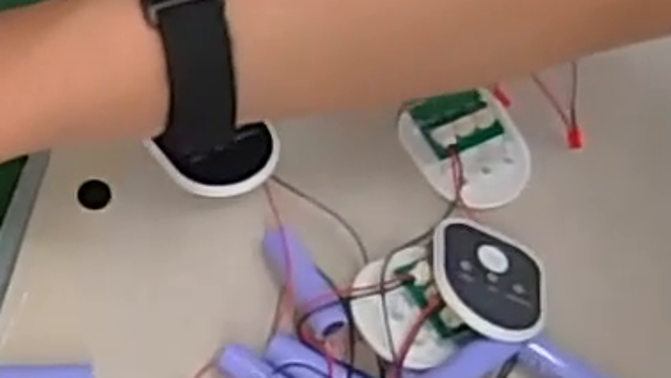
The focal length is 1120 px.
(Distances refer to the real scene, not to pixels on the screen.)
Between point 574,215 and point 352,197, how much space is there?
9.8 cm

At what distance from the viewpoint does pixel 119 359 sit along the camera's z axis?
0.430 meters

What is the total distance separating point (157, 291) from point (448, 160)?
138 mm

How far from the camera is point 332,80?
1.289ft

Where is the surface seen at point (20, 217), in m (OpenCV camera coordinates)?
(-0.129, 0.012, 0.452)

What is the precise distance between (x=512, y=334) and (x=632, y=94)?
14.5cm

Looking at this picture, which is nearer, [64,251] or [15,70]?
[15,70]

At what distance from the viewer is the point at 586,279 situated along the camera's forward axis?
0.479 m

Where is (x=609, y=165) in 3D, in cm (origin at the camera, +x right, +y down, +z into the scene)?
(12.0, -1.0, 50.9)

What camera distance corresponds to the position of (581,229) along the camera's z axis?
494mm

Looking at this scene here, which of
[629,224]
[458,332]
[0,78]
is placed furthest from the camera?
[629,224]

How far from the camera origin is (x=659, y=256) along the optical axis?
19.40 inches

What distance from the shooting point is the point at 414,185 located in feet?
1.607

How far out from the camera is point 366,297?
1.432ft

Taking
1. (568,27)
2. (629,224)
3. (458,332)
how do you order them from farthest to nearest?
(629,224) > (458,332) > (568,27)

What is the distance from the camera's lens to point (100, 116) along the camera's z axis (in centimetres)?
35.8

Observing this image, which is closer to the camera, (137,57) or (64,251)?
(137,57)

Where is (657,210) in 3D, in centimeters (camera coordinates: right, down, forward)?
(14.0, 0.9, 50.3)

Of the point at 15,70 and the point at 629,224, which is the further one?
the point at 629,224

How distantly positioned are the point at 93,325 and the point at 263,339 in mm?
68

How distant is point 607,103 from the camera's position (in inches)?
20.33

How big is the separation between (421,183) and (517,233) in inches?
1.80

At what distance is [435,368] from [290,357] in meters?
0.056
